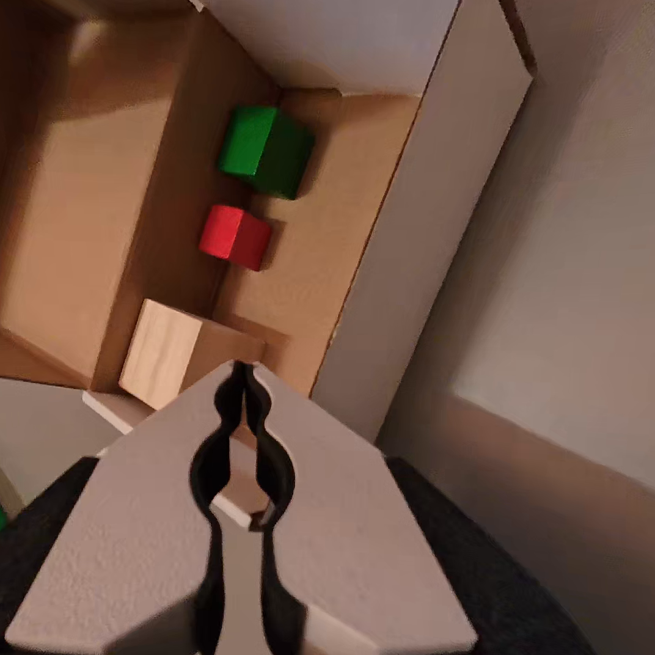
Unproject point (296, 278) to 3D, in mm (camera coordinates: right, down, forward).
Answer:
(-15, -17, 210)

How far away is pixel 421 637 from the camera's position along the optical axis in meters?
0.062

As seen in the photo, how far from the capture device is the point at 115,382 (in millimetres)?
199

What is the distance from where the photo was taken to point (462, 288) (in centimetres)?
17.3

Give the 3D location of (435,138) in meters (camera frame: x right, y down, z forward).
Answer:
(0.026, -0.046, 0.146)

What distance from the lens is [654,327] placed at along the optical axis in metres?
0.144

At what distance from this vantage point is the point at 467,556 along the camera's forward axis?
0.076 meters

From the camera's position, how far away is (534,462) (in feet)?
0.486

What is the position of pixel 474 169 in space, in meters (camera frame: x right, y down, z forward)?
(0.040, -0.043, 0.164)

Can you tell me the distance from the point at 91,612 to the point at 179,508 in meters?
0.023

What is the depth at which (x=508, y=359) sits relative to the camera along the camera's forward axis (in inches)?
6.29

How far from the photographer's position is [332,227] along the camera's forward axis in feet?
0.678

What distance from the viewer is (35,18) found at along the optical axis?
22.7 cm
